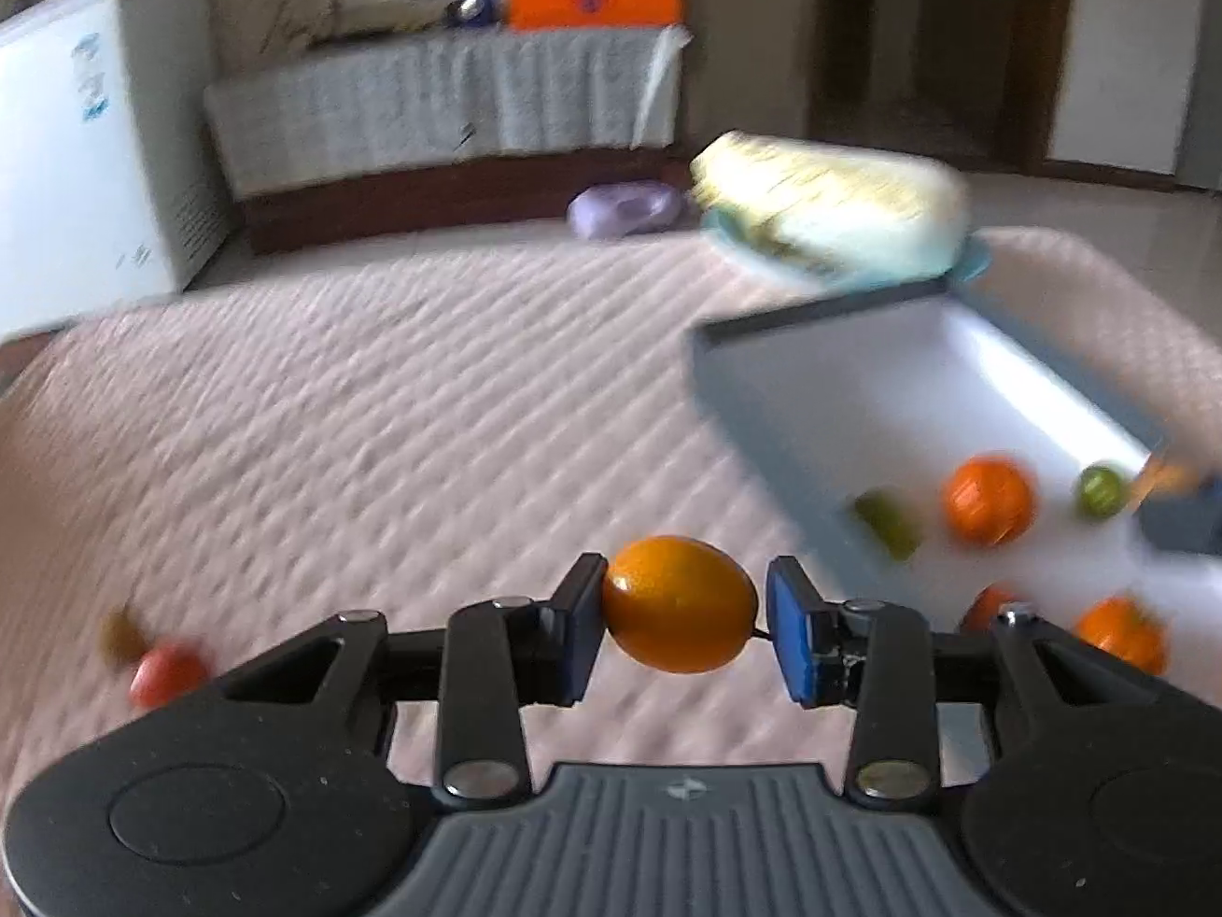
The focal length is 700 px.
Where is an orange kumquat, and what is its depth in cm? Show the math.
Pixel: (681, 603)
Endpoints: (669, 673), (689, 539)
Size in the image = sqrt((689 - 669)^2 + (673 - 539)^2) = 135 px
True size ≈ 2.8 cm
Depth = focal length * true size / size in the image = 700 * 2.8 / 135 = 14.5 cm
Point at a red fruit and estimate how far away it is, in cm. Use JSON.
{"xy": [167, 671], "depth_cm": 18.0}
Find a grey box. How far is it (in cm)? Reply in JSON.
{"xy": [756, 439], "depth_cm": 29.6}
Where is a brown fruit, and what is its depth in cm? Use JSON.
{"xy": [121, 636], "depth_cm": 19.7}
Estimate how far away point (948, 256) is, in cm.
44.1
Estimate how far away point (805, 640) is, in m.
0.104
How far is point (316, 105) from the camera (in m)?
1.421
